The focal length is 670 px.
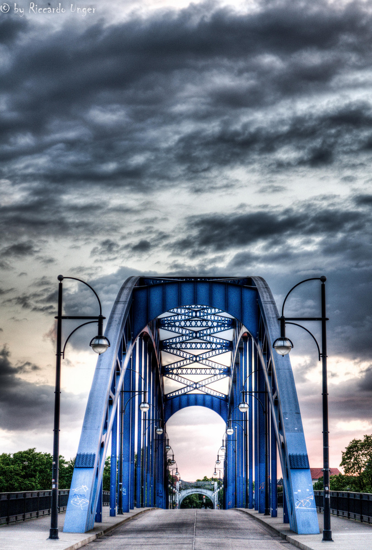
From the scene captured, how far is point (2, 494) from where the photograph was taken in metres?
21.8

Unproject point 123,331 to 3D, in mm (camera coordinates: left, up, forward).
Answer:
(2607, -2363, 28062)

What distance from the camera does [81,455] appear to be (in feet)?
72.0

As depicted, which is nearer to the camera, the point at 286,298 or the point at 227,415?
the point at 286,298

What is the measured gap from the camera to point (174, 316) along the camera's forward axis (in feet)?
166

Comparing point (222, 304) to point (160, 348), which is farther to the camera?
point (160, 348)

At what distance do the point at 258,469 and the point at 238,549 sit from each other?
1891 cm

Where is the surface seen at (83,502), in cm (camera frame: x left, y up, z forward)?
(311, -691, 2050)

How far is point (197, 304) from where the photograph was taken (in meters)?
31.9

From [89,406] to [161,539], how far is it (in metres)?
5.87

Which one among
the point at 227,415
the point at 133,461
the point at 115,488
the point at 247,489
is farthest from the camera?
the point at 227,415

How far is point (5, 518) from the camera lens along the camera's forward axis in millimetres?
22047

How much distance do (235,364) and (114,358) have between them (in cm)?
3377

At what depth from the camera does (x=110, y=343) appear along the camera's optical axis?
85.6 ft

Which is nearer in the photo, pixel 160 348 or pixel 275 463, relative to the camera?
pixel 275 463

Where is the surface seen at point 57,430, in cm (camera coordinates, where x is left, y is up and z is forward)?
(353, -425, 1848)

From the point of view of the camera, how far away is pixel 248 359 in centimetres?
4841

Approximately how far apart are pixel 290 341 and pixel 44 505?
14461 mm

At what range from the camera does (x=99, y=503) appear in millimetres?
24109

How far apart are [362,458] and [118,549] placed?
184ft

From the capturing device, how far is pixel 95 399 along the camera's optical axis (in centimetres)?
2348

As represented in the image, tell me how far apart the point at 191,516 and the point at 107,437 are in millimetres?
11401

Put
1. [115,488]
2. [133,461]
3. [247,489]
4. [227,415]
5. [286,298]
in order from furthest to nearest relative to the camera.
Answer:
[227,415] > [247,489] > [133,461] > [115,488] > [286,298]
